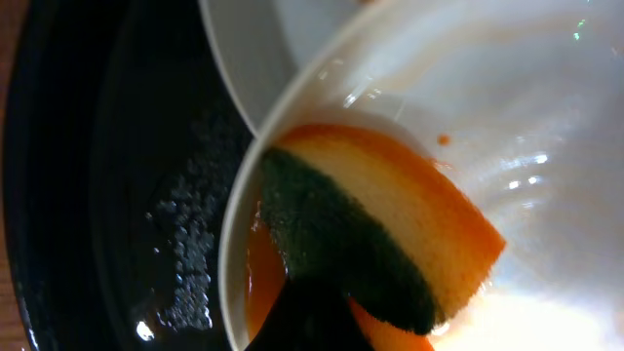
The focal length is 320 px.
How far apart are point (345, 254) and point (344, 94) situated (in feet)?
0.195

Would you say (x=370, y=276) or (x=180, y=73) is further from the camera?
(x=180, y=73)

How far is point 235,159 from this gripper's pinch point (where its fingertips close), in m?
0.057

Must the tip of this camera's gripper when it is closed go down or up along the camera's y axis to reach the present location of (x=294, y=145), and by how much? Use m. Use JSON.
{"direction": "up", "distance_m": 0.044}

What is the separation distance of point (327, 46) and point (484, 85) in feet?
0.192

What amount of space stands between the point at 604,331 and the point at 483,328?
0.148 feet

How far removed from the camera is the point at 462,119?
0.117 meters

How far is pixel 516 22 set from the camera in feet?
0.356

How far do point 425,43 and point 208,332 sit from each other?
0.359 ft

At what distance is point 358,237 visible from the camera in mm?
85

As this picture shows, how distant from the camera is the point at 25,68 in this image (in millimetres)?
102

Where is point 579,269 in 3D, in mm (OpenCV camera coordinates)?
(104, 36, 122)

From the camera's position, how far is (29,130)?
0.106 meters

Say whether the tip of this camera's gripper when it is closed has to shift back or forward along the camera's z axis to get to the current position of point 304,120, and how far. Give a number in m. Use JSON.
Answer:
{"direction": "forward", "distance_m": 0.019}

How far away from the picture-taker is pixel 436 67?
4.44 inches

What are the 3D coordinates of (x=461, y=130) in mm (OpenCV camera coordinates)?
(55, -17, 117)

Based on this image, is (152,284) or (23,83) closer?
(23,83)

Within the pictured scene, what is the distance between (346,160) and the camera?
0.328 ft

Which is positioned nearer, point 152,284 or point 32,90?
point 32,90

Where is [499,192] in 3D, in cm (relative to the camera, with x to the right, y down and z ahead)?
(7.1, 0.6, 12.0)

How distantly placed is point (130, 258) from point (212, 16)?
0.100m

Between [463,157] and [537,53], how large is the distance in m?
0.044

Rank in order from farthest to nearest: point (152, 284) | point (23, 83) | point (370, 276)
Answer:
point (152, 284), point (23, 83), point (370, 276)

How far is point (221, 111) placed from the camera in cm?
12.1

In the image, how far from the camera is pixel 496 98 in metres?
0.115

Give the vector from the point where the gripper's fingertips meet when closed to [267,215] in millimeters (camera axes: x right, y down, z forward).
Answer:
(-13, -21, 5)

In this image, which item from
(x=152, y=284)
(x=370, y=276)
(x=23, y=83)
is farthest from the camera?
(x=152, y=284)
